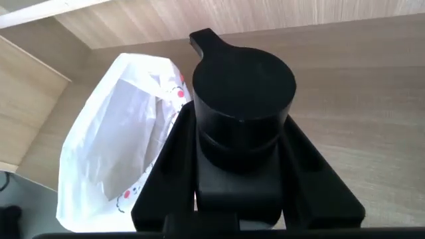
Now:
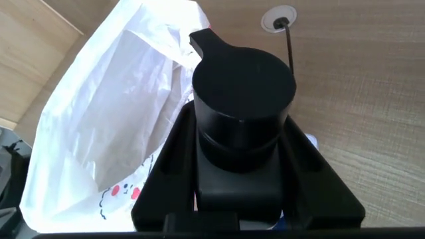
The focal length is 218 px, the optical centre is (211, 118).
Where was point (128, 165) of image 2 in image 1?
[130, 179]
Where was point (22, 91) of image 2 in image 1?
[22, 136]
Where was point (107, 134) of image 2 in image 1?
[110, 158]
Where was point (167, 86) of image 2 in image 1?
[152, 115]
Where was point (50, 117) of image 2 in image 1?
[68, 149]
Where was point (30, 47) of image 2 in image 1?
[27, 98]
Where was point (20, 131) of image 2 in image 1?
[22, 172]
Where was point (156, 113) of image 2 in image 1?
[147, 137]
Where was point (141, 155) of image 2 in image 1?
[140, 169]
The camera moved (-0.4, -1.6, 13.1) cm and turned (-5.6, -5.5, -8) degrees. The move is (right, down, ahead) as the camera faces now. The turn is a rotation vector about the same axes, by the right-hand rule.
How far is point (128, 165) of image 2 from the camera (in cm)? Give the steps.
Match in image 1: (130, 179)
Lens distortion: small
Without the rotation = (130, 179) rotated by (5.6, 5.5, 8) degrees = (149, 145)
Parallax in x = 149 - 128 = 21 px
Pixels from centre = 149 - 211 = -62 px
Depth = (focal length * move right - pixels from centre * move ahead) / parallax = (218 * (-0.4) - (-62) * 13.1) / 21 = (-87.2 - (-812.2)) / 21 = 725 / 21 = 34.5 cm
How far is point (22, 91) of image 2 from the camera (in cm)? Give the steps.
Match in image 1: (22, 136)
Lens distortion: small
Without the rotation = (22, 136) rotated by (5.6, 5.5, 8) degrees = (56, 91)
Parallax in x = 56 - 22 = 34 px
Pixels from centre = 56 - 211 = -155 px
Depth = (focal length * move right - pixels from centre * move ahead) / parallax = (218 * (-0.4) - (-155) * 13.1) / 34 = (-87.2 - (-2030.5)) / 34 = 1943.3 / 34 = 57.2 cm
